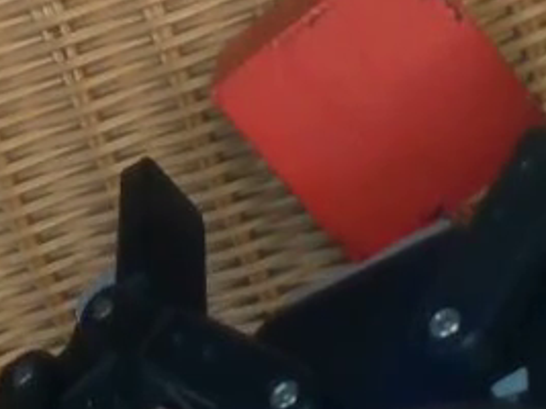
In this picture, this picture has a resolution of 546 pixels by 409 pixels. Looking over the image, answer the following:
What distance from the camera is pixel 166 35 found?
0.991 feet

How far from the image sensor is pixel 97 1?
30.0cm

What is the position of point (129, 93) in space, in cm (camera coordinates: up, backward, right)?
(2.7, -30.6, -3.5)

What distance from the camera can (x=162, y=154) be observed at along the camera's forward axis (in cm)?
31.0

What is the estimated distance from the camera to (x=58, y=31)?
0.30 metres

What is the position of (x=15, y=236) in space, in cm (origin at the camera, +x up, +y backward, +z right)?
(-0.8, -31.5, -6.6)

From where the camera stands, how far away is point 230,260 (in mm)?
319

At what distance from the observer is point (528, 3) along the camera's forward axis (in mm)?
301

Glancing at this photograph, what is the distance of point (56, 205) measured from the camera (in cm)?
31.3

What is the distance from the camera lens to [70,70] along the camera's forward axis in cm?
30.4

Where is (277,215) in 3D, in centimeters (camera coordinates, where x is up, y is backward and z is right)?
(-0.3, -31.6, 0.1)

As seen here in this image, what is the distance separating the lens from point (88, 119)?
0.31m
